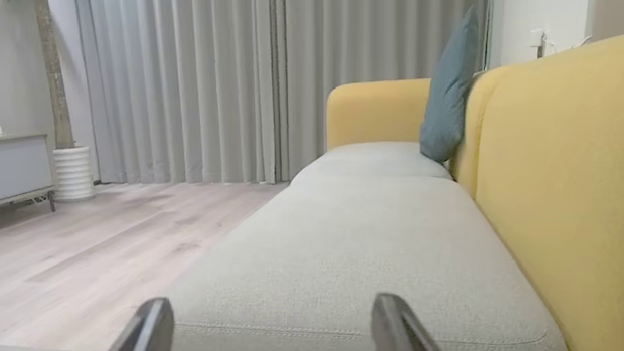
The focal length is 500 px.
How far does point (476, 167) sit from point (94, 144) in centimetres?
342.1

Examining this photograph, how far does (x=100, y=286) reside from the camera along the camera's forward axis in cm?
166.4

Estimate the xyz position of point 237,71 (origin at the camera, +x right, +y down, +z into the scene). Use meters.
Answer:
(-0.560, -0.748, 3.832)

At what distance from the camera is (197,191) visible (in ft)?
11.69

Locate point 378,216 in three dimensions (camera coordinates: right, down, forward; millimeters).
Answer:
(132, 84, 1003)

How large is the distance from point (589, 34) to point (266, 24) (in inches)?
97.19

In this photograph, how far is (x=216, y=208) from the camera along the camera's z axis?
116.16 inches

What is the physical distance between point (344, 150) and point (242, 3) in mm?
1795

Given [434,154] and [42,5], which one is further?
[42,5]

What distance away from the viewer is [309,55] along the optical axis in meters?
3.75

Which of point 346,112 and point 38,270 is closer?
point 38,270

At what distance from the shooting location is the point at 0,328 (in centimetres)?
132.9

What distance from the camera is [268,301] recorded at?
2.056 feet

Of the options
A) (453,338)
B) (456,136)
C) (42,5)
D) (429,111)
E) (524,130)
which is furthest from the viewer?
(42,5)

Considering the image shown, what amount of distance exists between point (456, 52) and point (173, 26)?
2.62 metres

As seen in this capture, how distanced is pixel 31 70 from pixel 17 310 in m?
2.44

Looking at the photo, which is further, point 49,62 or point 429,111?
point 49,62

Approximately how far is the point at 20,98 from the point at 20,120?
14.6cm

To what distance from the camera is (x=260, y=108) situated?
3820 millimetres

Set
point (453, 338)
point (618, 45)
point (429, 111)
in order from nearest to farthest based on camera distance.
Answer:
point (453, 338)
point (618, 45)
point (429, 111)

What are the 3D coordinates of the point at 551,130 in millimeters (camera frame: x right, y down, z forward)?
(366, -65, 823)

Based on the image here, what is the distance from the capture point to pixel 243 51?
149.79 inches

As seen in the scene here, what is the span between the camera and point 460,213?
3.580 feet
